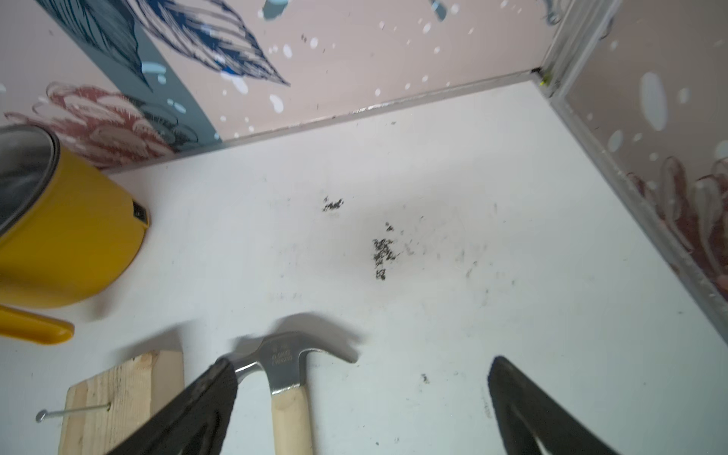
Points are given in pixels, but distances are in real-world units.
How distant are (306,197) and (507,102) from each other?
327 millimetres

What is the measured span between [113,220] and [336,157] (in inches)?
11.08

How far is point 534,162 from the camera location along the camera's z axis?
1.096ft

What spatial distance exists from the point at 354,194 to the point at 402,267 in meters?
0.114

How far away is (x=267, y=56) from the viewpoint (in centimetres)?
35.7

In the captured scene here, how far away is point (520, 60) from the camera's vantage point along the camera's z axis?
0.419 m

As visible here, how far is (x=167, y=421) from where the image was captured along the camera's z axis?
0.210 ft

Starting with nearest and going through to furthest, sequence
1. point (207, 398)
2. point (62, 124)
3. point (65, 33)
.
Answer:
point (207, 398) → point (65, 33) → point (62, 124)

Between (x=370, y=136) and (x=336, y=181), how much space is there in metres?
0.089

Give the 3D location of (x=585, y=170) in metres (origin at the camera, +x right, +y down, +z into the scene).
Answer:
(0.281, -0.063, 0.321)

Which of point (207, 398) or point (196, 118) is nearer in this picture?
point (207, 398)

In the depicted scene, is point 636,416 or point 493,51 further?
point 493,51

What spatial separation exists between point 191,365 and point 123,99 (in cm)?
36.2

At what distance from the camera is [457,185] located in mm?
333

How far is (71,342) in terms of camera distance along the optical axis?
295 mm

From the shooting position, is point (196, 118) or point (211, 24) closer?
point (211, 24)

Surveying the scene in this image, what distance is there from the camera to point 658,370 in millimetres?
226

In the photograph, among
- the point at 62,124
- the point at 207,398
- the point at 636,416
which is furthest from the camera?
the point at 62,124

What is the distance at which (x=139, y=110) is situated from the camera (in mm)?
383

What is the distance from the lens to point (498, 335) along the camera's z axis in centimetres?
25.2

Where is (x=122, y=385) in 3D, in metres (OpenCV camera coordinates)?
(-0.216, 0.136, 0.230)

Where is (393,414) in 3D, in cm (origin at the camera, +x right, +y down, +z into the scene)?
(2.9, 16.2, 23.4)

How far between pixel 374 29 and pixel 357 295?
0.332m
